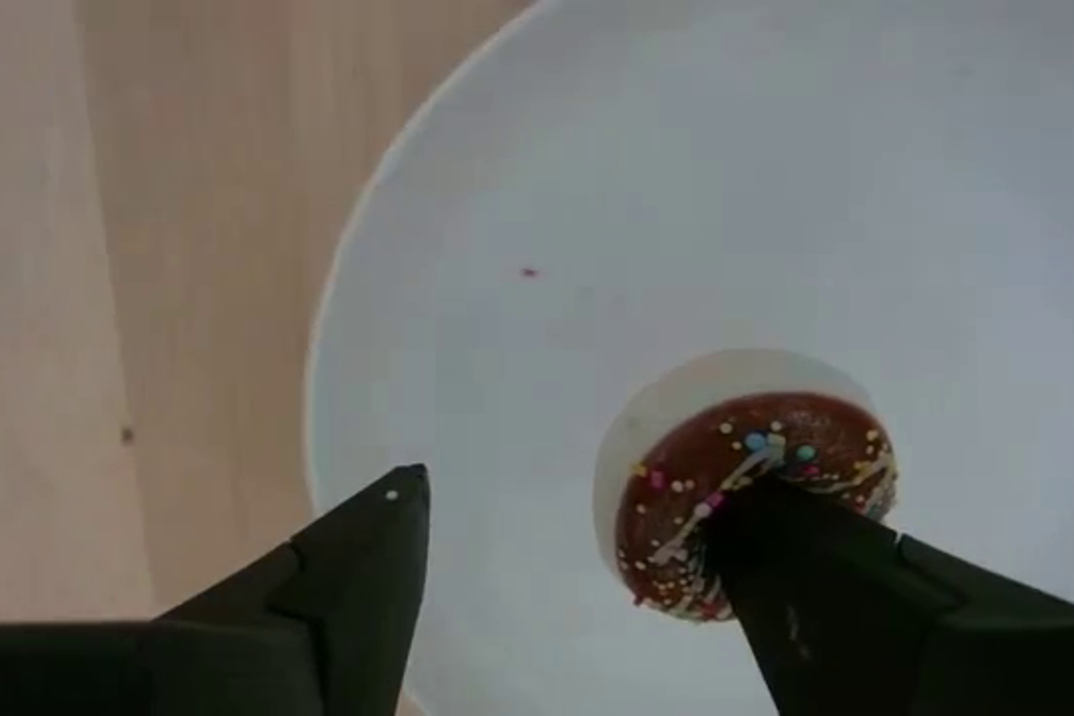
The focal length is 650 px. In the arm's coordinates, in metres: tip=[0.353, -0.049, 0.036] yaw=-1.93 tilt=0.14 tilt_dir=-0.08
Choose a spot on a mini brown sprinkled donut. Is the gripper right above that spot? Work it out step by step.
Mini brown sprinkled donut: at (675, 470)
Where the gripper would land: (556, 417)
Error right in the picture: about 0.015 m
Error up in the picture: about 0.008 m, ignoring height (the point only appears below the landing spot because of the viewpoint)
Picture right, in the arm's axes = (cos(yaw), sin(yaw)) = (cos(-1.93), sin(-1.93)) = (-0.352, -0.936)
Picture up, in the arm's axes = (-sin(yaw), cos(yaw)) = (0.936, -0.352)
Move = error right * picture right + error up * picture up = 0.015 * (-0.352, -0.936) + 0.008 * (0.936, -0.352) = (0.002, -0.017) m
New position = tip + move = (0.353, -0.049) + (0.002, -0.017) = (0.355, -0.066) m
Length of the move = sqrt(0.002^2 + (-0.017)^2) = 0.017 m
Lined up (within 0.02 m)? 0.017 < 0.02, so yes
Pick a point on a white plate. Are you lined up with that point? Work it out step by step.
White plate: at (458, 237)
Where the gripper would land: (556, 417)
Error right in the picture: about -0.020 m
Error up in the picture: about 0.039 m
Picture right, in the arm's axes = (cos(yaw), sin(yaw)) = (cos(-1.93), sin(-1.93)) = (-0.352, -0.936)
Picture up, in the arm's axes = (-sin(yaw), cos(yaw)) = (0.936, -0.352)
Move = error right * picture right + error up * picture up = -0.020 * (-0.352, -0.936) + 0.039 * (0.936, -0.352) = (0.044, 0.005) m
New position = tip + move = (0.353, -0.049) + (0.044, 0.005) = (0.397, -0.044) m
Length of the move = sqrt(0.044^2 + 0.005^2) = 0.044 m
Lined up (within 0.02 m)? 0.044 >= 0.02, so no
